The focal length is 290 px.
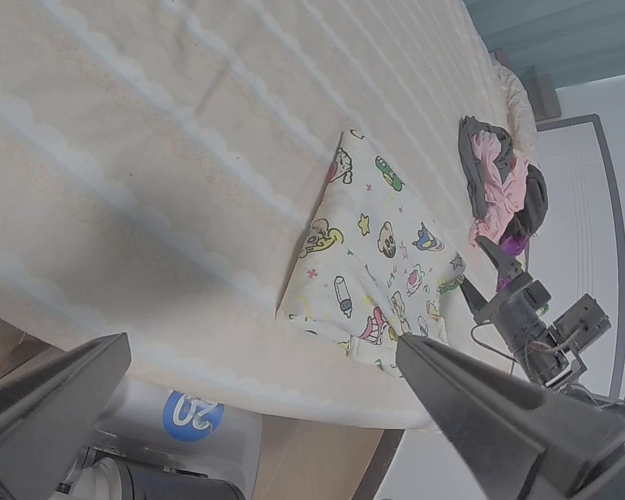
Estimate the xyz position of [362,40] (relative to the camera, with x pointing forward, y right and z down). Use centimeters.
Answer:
(34.6, 8.1, -28.6)

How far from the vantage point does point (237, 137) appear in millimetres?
219

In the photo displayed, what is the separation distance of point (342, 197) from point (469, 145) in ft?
1.579

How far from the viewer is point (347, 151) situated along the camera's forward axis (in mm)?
283

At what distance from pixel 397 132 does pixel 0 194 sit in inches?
17.36

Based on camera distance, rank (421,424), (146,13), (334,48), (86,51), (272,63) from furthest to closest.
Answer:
1. (421,424)
2. (334,48)
3. (272,63)
4. (146,13)
5. (86,51)

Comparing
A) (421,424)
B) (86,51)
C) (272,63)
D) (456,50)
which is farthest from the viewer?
(456,50)

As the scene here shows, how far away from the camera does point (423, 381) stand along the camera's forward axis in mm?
90

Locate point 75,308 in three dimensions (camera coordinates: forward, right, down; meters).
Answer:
(0.146, -0.143, 0.043)

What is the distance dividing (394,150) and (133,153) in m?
0.332

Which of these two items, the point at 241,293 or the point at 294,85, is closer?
the point at 241,293

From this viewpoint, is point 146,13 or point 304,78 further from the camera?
point 304,78

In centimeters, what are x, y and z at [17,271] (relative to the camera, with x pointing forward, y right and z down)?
(11.9, -16.8, 2.1)

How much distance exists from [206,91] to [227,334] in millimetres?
194

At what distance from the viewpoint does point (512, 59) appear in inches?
53.84

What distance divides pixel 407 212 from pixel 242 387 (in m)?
0.258

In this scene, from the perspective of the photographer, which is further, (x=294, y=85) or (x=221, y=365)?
(x=294, y=85)

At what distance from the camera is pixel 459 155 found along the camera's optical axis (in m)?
0.596

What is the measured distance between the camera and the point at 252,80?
0.742ft

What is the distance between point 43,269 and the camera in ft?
0.425

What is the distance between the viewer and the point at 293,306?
238mm

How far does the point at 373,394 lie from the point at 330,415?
0.074 metres

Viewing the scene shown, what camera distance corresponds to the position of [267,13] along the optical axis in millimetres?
233
